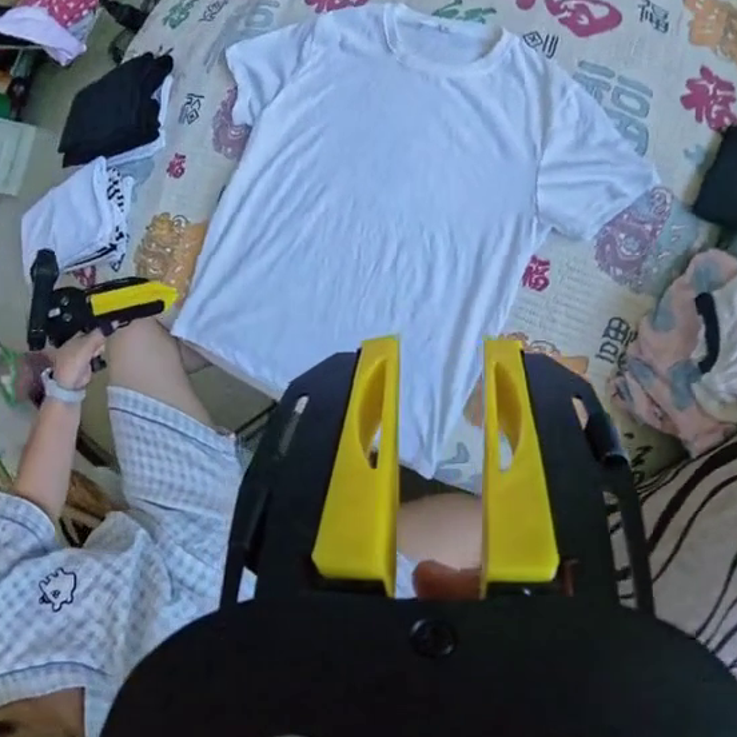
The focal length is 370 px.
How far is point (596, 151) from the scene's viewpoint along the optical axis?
0.36m

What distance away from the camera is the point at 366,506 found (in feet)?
0.23

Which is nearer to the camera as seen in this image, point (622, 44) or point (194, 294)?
point (622, 44)

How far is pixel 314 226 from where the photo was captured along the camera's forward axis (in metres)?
0.49

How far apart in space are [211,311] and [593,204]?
0.57 metres

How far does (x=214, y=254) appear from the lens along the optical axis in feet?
1.80

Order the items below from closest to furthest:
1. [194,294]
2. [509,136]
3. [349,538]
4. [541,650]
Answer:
[541,650] → [349,538] → [509,136] → [194,294]

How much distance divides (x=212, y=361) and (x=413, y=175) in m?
0.42

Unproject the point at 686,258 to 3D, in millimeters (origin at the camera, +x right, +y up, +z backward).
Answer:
(406, 142, -352)

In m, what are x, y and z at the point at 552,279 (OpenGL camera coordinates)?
(0.225, 0.110, -0.416)

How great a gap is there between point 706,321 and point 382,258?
406 millimetres

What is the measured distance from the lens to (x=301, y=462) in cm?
8.2

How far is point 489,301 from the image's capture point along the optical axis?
0.45 metres

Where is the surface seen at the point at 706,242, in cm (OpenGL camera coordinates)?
(43.6, 16.5, -33.7)

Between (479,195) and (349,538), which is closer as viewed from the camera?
(349,538)

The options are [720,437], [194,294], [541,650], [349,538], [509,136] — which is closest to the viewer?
[541,650]

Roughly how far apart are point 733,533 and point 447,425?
14.62 inches

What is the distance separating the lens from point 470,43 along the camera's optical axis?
373 mm

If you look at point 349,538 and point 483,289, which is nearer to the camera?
point 349,538

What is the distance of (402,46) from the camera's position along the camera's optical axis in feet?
1.32

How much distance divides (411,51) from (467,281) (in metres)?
0.34

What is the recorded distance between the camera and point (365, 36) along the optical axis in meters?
0.42
